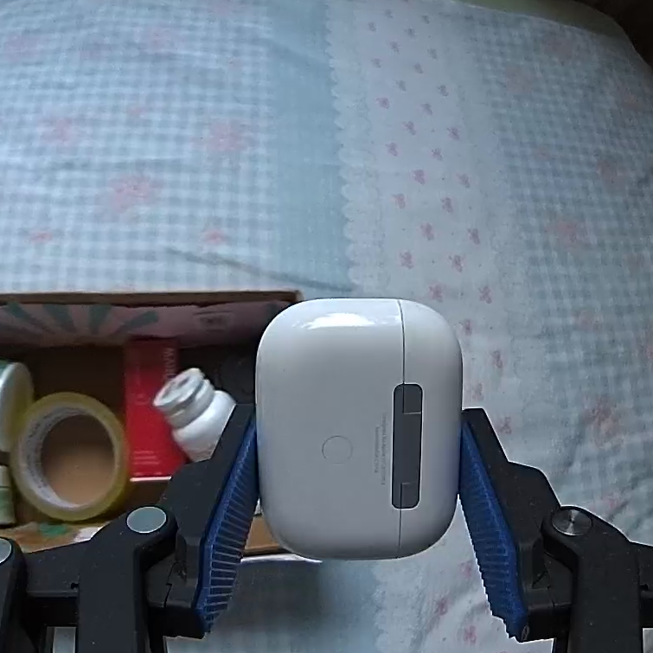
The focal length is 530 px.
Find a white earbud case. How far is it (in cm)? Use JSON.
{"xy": [359, 428], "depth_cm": 10.1}
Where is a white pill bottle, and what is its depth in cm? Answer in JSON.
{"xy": [197, 411], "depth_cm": 33.1}
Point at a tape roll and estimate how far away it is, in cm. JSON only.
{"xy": [72, 456], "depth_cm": 36.4}
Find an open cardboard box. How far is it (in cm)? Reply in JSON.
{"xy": [85, 307], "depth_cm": 33.1}
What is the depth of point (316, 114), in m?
0.532
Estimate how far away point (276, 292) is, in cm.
35.4
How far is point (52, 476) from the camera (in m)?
0.353
